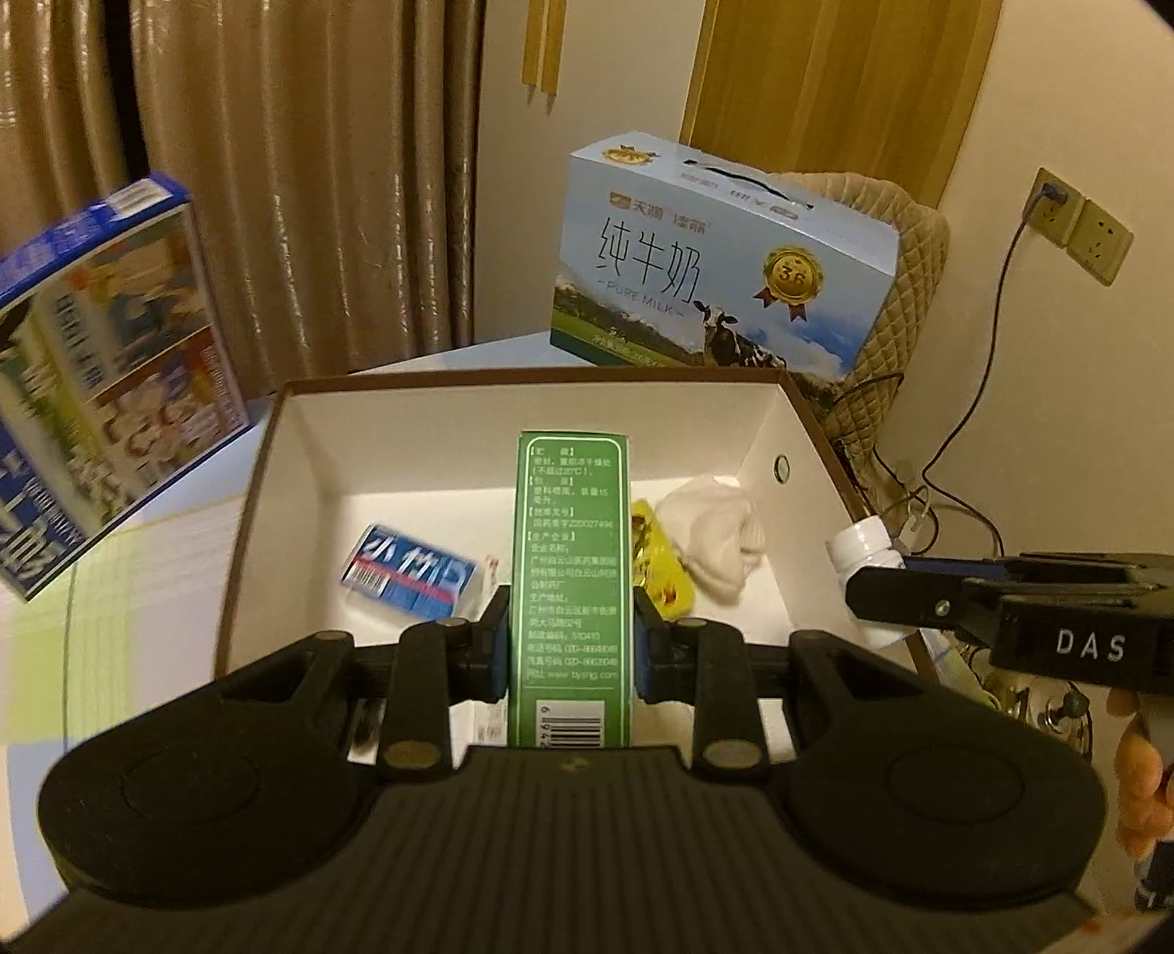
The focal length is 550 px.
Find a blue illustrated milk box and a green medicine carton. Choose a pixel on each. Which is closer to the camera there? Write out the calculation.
Blue illustrated milk box: pixel (690, 260), depth ≈ 40.4 cm
Green medicine carton: pixel (572, 508), depth ≈ 13.8 cm
Depths: 13.8 < 40.4
Answer: green medicine carton
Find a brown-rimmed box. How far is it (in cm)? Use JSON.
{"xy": [417, 455], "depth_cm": 37.2}
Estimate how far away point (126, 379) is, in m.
0.291
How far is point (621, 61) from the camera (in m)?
0.507
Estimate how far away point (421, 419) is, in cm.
34.6
